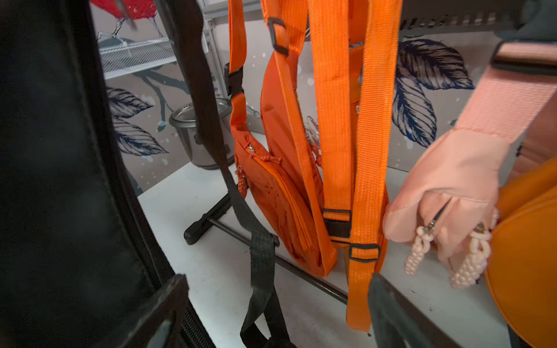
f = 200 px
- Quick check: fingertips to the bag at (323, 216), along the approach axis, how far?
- The bag at (323, 216) is 0.153m ahead.
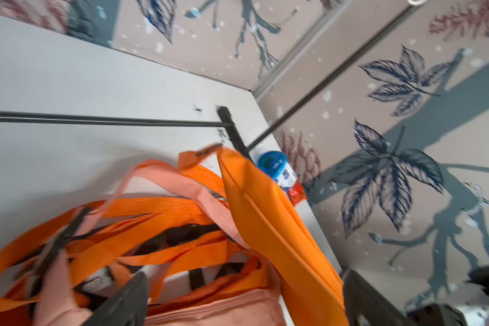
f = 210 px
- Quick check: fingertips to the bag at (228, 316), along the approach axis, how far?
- The bag at (228, 316) is 0.106m ahead.
